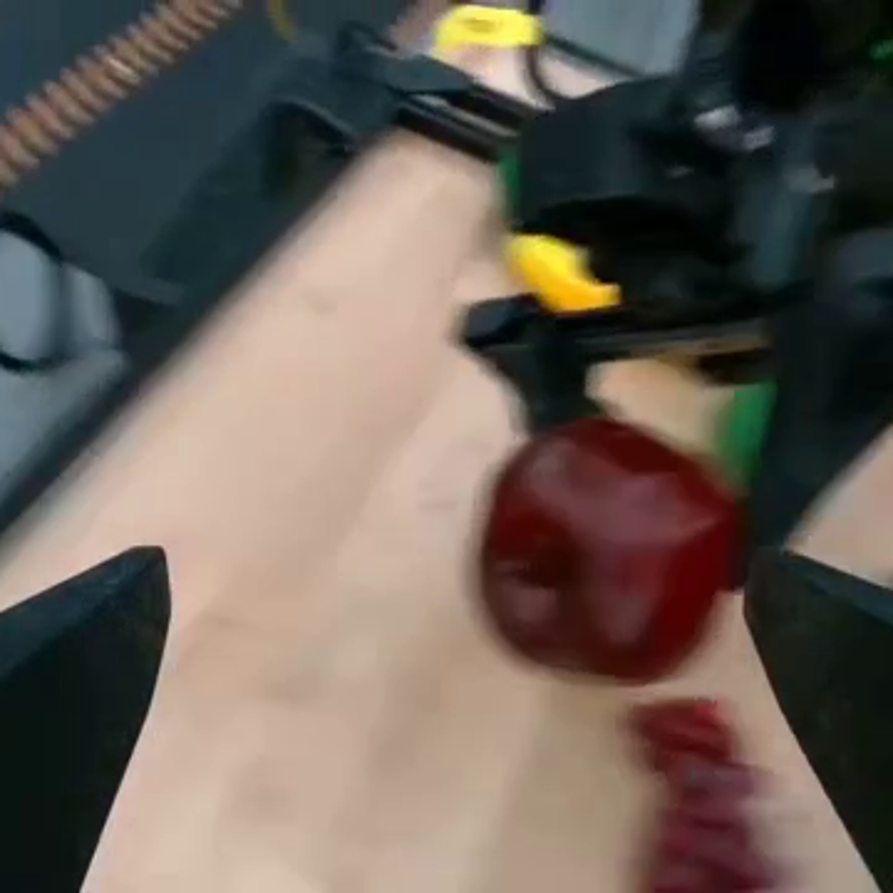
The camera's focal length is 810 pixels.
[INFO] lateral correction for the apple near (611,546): right
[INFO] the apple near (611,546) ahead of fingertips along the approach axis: 3.4 in
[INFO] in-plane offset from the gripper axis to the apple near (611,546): right: 1.8 in and down: 1.4 in
